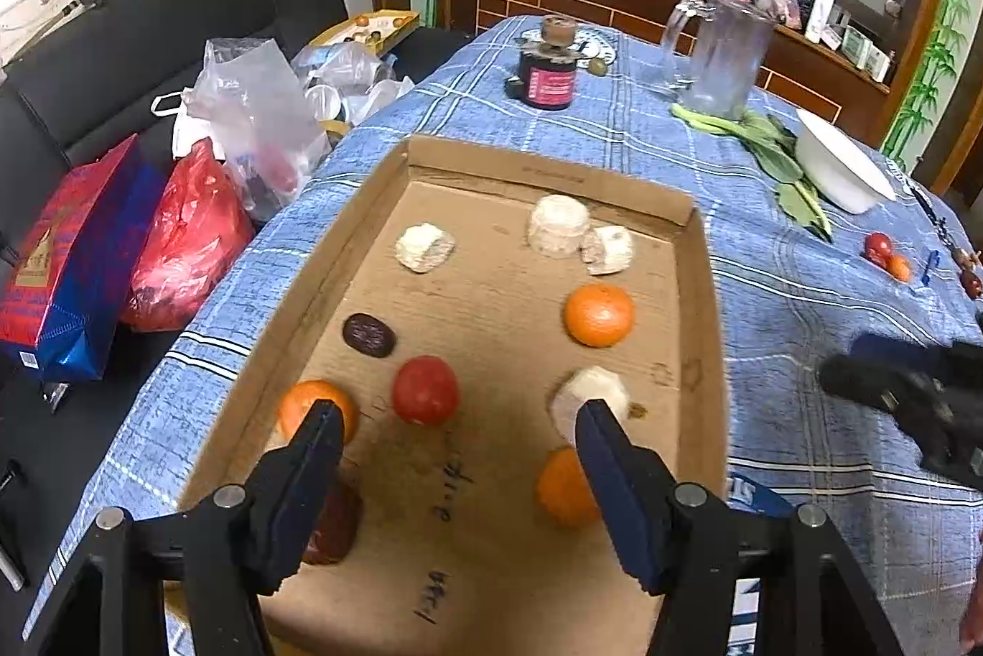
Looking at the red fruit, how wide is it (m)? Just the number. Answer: 0.029
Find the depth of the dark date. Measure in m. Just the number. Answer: 0.209
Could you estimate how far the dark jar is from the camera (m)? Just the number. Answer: 0.368
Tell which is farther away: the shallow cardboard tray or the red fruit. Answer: shallow cardboard tray
